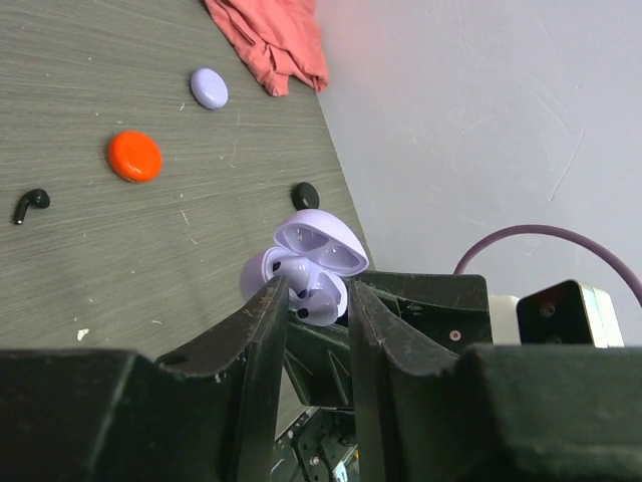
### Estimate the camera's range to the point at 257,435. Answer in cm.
Around 8.0 centimeters.

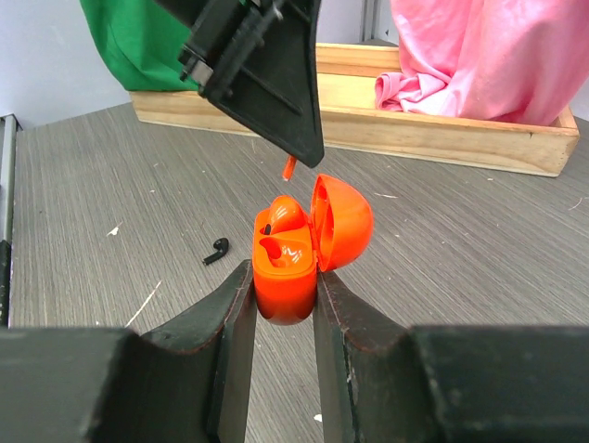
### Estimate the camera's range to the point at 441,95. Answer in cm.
Around 49.7 centimeters.

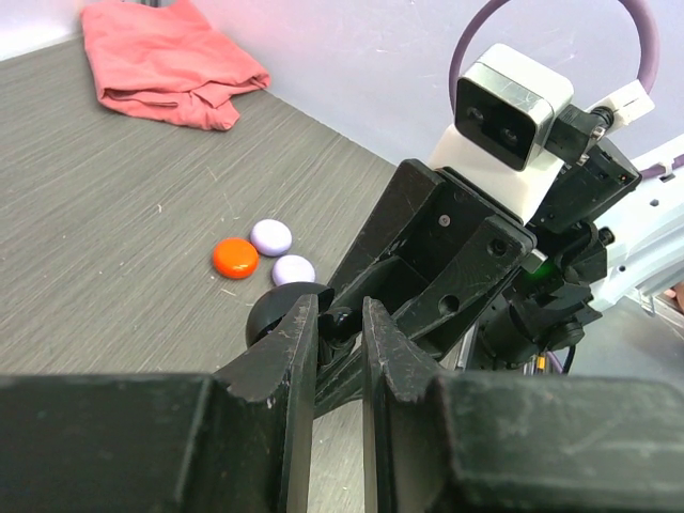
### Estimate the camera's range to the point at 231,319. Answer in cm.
Around 43.1 centimeters.

